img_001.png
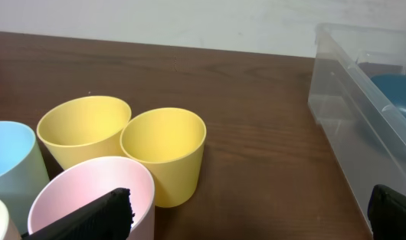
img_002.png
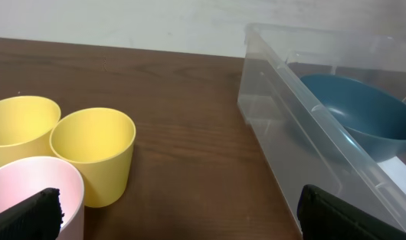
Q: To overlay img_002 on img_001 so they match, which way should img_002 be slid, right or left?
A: right
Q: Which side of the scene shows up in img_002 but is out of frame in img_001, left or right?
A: right
